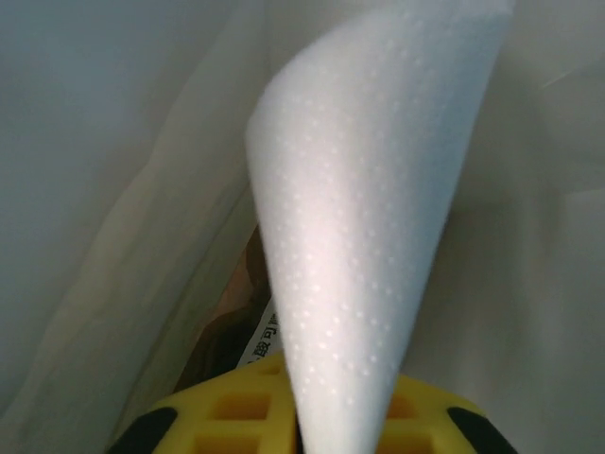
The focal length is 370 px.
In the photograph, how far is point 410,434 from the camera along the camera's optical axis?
0.06m

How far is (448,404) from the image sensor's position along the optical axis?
63 mm

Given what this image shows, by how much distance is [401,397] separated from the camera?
68mm

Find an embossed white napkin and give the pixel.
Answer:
(369,189)

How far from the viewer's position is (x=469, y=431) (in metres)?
0.06

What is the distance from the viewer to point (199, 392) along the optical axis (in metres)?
0.07

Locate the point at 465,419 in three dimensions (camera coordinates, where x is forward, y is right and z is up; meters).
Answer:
(0.059, 0.026, -0.030)

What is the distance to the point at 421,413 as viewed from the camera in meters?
0.06

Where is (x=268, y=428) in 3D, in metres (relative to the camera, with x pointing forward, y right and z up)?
(0.057, -0.005, -0.031)

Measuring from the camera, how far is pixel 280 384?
71 millimetres

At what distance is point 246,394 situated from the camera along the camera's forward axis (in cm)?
7.0
